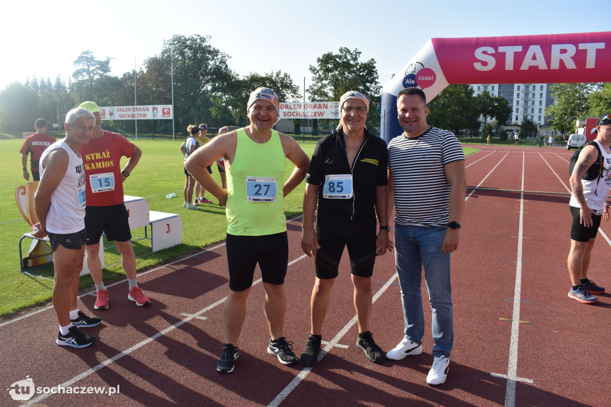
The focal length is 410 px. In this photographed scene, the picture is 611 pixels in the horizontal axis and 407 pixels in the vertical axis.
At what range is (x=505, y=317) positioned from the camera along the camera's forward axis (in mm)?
4363

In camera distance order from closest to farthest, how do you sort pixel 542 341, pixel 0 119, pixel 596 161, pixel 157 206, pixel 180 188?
pixel 542 341, pixel 596 161, pixel 157 206, pixel 180 188, pixel 0 119

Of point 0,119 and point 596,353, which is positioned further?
point 0,119

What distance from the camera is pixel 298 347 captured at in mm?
3738

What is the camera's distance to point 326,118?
49781mm

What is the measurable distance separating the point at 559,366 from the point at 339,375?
1.85 m

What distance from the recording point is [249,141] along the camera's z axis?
3193 mm

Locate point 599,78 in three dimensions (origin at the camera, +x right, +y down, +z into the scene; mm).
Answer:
(7704, -3277, 10766)

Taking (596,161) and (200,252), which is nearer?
(596,161)

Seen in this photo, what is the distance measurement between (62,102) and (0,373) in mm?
87496

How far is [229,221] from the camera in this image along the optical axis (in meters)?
3.26

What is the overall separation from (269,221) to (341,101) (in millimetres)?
1139

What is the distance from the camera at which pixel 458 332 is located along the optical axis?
406 cm

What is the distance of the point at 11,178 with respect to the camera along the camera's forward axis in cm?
1552

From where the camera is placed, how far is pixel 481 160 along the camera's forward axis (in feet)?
96.8

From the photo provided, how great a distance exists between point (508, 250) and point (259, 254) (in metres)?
5.39

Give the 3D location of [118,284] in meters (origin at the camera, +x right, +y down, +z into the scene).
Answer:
(-2.38, 1.04, 5.23)

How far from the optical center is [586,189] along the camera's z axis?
4781mm

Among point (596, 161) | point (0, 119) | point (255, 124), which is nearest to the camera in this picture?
point (255, 124)

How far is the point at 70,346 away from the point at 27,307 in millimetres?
1218

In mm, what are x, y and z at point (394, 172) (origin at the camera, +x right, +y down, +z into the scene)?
(725, -255, 3338)

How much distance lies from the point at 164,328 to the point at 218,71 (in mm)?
76497

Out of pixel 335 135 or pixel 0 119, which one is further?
pixel 0 119
